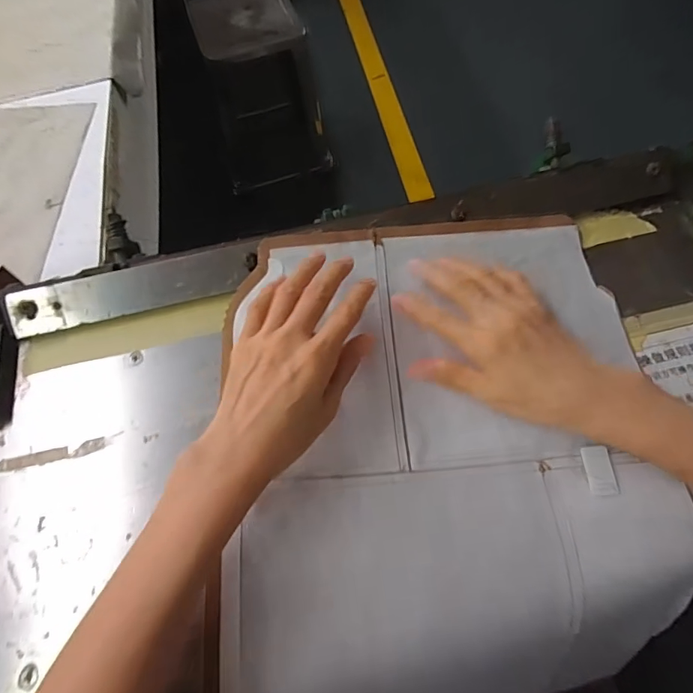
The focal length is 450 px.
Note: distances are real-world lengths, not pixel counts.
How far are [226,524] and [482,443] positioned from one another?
0.592 ft

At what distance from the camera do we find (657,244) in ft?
1.31

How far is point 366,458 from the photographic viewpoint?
0.32 m

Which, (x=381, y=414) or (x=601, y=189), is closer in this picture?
(x=381, y=414)

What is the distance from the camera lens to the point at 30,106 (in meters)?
0.68

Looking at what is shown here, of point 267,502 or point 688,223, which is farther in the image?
point 688,223

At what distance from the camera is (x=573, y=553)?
0.953ft

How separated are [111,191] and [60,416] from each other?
1.255 ft

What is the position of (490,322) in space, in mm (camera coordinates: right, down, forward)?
(98, -17, 306)

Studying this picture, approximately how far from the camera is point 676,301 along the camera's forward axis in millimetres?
372

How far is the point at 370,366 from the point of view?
0.35 m

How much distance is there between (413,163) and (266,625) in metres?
1.62

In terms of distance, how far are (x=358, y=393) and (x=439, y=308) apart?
88 millimetres

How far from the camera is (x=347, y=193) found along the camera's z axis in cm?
186.2

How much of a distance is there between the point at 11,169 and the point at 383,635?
0.76m

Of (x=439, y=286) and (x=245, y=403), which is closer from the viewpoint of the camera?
(x=245, y=403)

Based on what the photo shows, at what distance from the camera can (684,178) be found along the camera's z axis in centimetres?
41.2

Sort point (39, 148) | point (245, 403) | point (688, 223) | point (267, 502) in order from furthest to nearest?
point (39, 148)
point (688, 223)
point (267, 502)
point (245, 403)

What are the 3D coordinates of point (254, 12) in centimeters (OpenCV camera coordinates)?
(-26.4, -95.9, 127.7)

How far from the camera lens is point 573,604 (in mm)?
287

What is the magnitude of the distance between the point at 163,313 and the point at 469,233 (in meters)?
0.27

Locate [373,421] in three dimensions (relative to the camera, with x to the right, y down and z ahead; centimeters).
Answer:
(2.0, 5.6, 33.2)

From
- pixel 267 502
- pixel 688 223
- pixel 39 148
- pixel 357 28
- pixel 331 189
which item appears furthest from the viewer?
pixel 357 28
